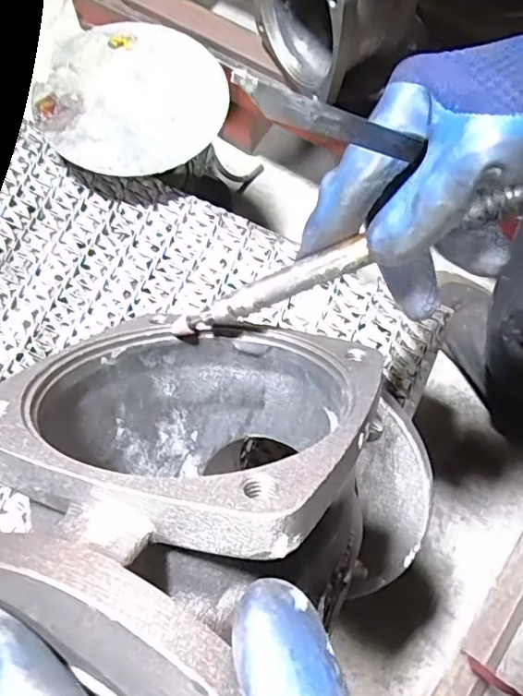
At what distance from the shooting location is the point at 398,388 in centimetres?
44.2

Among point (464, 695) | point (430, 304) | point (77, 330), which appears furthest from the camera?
point (464, 695)

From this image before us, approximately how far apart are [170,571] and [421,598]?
1.548 ft

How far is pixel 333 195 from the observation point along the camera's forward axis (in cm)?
25.3

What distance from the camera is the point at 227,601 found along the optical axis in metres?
0.189

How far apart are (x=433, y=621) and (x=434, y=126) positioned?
521 mm

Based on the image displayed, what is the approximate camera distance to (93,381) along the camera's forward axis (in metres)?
0.278

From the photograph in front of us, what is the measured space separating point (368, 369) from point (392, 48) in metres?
0.502

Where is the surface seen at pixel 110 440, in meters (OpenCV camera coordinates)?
(-0.080, 0.049, 0.288)

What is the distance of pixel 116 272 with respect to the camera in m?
0.471

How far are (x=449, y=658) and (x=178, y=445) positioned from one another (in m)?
0.422

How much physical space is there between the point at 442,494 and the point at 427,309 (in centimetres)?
40.0

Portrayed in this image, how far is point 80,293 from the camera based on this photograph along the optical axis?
0.464 metres

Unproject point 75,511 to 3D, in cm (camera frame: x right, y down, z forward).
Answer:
(-6.0, 5.3, 17.7)

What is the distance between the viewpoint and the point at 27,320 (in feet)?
1.494

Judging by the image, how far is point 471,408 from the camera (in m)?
0.647

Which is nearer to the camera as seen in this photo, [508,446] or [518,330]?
[518,330]

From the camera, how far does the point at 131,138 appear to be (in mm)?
460

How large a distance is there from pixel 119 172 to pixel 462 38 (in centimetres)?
52.4

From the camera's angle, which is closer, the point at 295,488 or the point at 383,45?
the point at 295,488

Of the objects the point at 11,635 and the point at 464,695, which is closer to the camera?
the point at 11,635

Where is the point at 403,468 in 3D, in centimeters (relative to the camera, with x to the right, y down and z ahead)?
(7.9, 6.7, 30.3)

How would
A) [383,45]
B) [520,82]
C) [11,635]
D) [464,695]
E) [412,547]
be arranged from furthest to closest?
[383,45] > [464,695] > [412,547] > [520,82] > [11,635]
